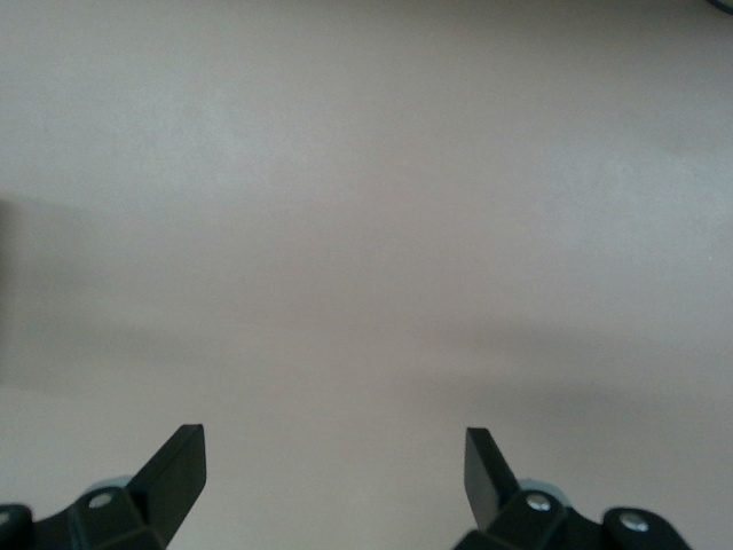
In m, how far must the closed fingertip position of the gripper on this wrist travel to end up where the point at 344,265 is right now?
0.393

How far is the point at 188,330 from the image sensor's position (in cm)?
56.5

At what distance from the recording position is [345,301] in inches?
21.84

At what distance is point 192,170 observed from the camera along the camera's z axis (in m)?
0.539

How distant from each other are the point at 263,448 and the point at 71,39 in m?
0.556

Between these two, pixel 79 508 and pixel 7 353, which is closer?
pixel 79 508

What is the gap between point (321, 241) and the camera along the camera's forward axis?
54.6cm

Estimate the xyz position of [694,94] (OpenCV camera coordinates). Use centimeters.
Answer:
(37.9, -21.3, 51.2)

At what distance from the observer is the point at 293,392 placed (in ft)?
1.878

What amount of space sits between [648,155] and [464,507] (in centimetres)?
50.0

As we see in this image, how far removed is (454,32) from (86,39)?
435 millimetres

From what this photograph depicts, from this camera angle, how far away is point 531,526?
0.096 metres

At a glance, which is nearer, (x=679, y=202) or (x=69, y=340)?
(x=679, y=202)

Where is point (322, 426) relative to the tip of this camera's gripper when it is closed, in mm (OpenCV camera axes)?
(-51, 136, 414)

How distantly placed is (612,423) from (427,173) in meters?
0.398

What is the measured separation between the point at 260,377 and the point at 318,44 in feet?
1.359

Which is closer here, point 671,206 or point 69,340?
point 671,206

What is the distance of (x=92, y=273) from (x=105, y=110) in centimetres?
20.2

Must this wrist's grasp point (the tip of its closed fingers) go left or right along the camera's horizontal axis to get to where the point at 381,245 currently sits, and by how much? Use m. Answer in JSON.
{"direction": "right", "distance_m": 0.026}

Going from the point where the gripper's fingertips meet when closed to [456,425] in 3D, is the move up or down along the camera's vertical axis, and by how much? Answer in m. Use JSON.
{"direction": "down", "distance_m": 0.133}

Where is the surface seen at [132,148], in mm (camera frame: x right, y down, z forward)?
(-290, -157, 537)

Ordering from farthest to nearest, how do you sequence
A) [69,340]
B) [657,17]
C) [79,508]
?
[69,340], [657,17], [79,508]

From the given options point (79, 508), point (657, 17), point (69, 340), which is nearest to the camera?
point (79, 508)

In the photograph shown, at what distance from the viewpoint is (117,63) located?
52.5 cm

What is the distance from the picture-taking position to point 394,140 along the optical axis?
0.528 m

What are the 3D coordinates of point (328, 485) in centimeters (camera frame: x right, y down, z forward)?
(-5.5, 27.8, 58.8)

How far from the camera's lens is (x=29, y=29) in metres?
0.522
